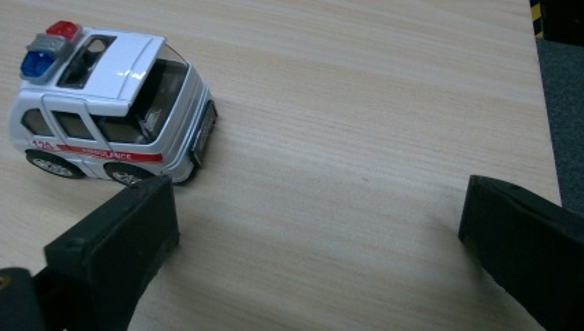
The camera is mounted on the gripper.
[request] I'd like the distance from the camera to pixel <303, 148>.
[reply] 0.114 m.
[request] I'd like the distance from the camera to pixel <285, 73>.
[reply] 0.132 m.
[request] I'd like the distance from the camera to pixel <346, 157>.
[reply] 0.112 m.
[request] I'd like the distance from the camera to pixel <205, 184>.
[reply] 0.107 m.
